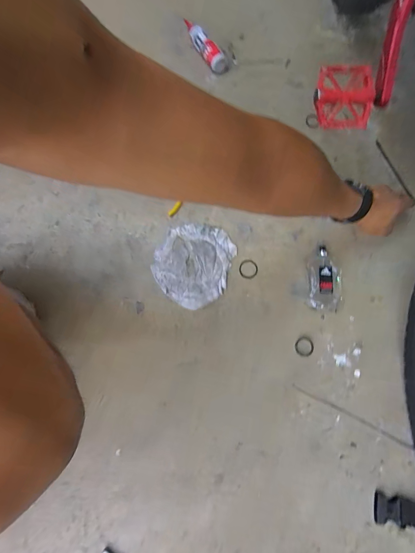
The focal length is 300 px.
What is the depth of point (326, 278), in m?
0.555
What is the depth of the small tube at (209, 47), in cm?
71.1
